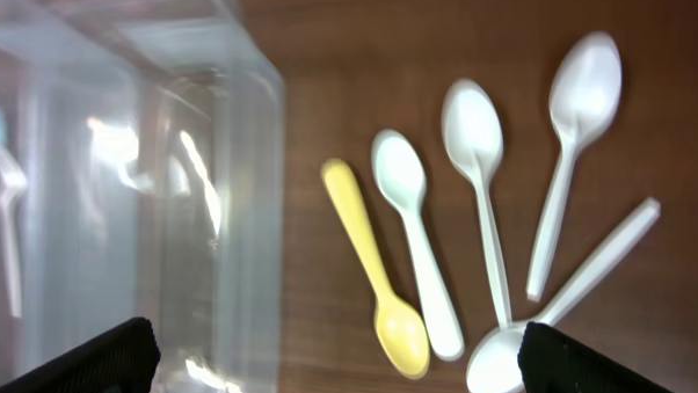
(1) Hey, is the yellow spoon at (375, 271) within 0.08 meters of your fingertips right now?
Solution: no
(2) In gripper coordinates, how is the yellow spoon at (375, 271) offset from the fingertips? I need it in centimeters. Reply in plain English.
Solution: Measured from the fingertips in the gripper's own frame, the yellow spoon at (375, 271) lies 2.6 centimeters to the right, 8.6 centimeters down and 15.1 centimeters forward.
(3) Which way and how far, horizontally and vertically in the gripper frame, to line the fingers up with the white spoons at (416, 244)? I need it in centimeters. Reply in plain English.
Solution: To center the white spoons at (416, 244) on the tool axis, the gripper moves 5.5 centimeters to the right and 6.6 centimeters down.
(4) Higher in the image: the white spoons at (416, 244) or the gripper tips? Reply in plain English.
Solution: The white spoons at (416, 244) is higher in the image.
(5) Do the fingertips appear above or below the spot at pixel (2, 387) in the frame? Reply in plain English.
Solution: The fingertips appear above the spot at pixel (2, 387) in the frame.
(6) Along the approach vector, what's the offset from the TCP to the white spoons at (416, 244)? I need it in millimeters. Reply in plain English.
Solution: The white spoons at (416, 244) lies ahead of the gripper tips, along the gripper axis, by 156 millimeters.
